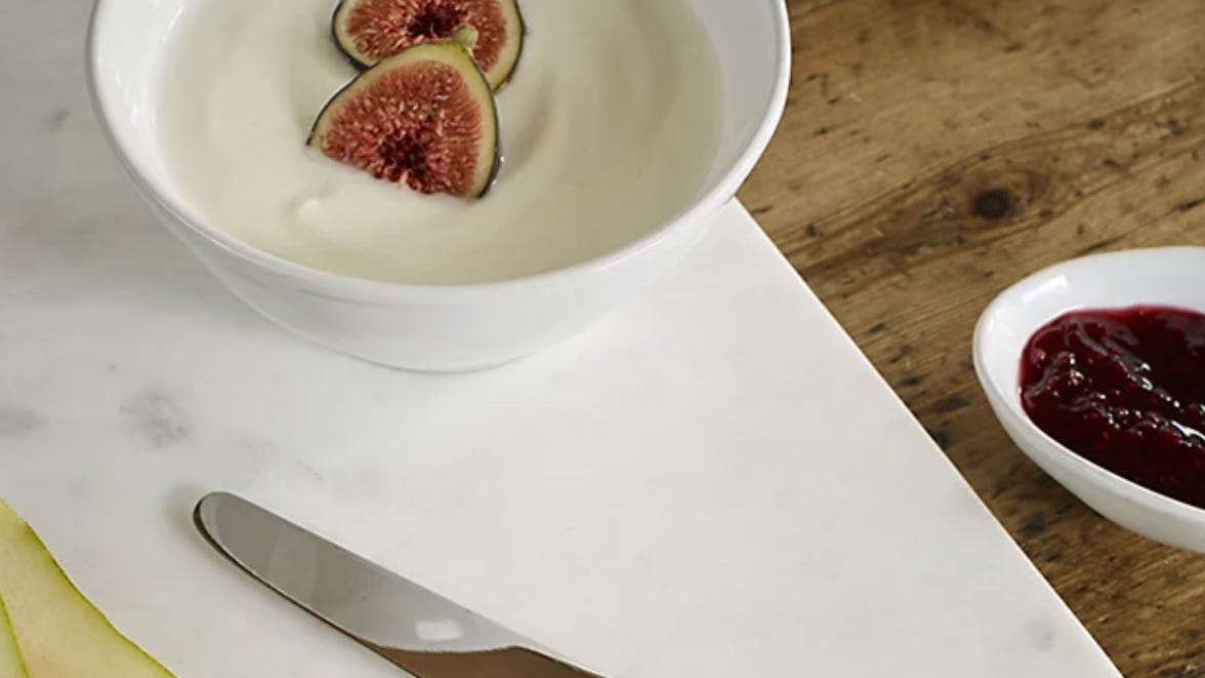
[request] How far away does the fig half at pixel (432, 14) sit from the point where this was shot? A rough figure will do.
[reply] 23 inches
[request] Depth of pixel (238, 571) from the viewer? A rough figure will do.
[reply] 22 inches
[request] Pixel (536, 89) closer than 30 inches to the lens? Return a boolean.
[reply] true
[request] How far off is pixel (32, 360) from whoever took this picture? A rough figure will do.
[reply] 24 inches
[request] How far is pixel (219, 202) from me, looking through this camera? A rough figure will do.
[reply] 22 inches
